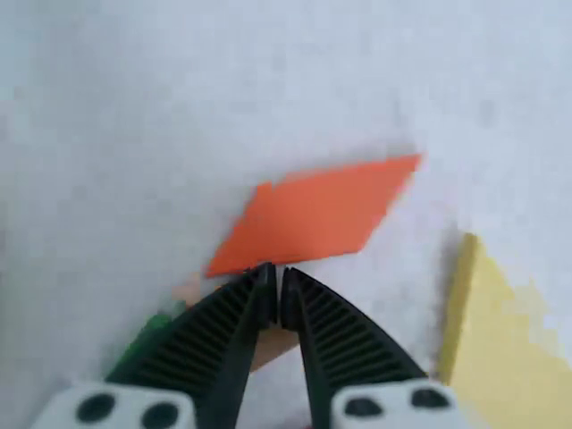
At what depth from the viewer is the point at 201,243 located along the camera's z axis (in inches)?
5.18

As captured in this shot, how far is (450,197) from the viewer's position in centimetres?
12.5

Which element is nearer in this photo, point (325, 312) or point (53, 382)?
point (325, 312)

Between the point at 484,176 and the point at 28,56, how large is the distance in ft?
0.477

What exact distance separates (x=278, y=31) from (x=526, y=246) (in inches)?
3.96

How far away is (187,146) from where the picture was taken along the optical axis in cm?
12.7

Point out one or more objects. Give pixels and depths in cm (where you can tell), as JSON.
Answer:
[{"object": "green square", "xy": [156, 323]}, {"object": "orange parallelogram", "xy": [313, 214], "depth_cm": 12.9}]

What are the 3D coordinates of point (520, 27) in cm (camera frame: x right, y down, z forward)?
(7.0, -5.3, 11.9)

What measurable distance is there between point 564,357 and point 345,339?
0.083 meters

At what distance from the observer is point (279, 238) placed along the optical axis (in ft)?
0.430

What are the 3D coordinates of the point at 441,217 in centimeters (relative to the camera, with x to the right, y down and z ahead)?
(5.0, 0.3, 12.6)

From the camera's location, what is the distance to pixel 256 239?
0.131 meters

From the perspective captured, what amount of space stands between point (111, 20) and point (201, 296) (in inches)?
3.55

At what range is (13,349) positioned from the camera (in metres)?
0.139

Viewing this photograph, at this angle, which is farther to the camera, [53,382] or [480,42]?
[53,382]

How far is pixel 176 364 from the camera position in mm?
87

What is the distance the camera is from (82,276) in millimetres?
134
